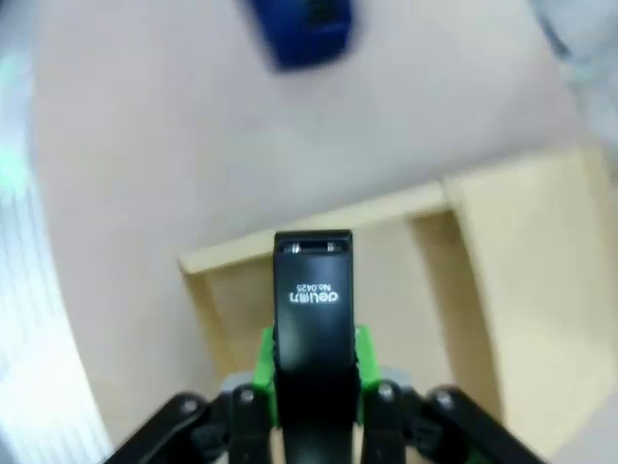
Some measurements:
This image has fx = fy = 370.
Q: What's the distance from my viewpoint to the spot at pixel (308, 86)?
a. 72.3 cm
b. 32.5 cm
c. 48.5 cm
A: b
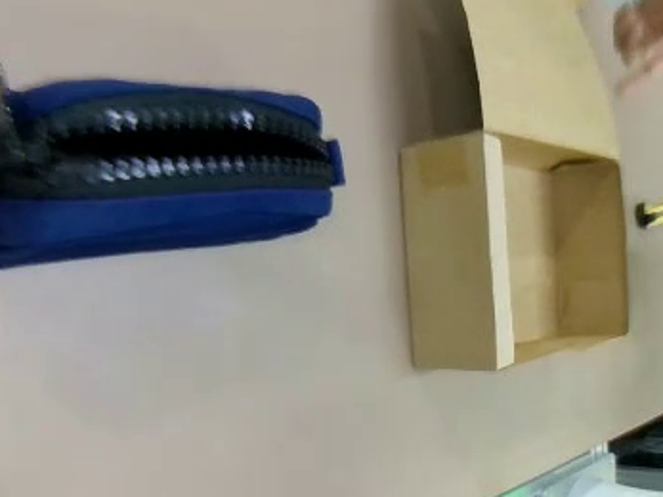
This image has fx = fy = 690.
Q: What's the distance from my viewpoint to the spot at pixel (465, 366)?
a. 76.6 cm
b. 51.9 cm
c. 23.8 cm
d. 35.2 cm
A: b
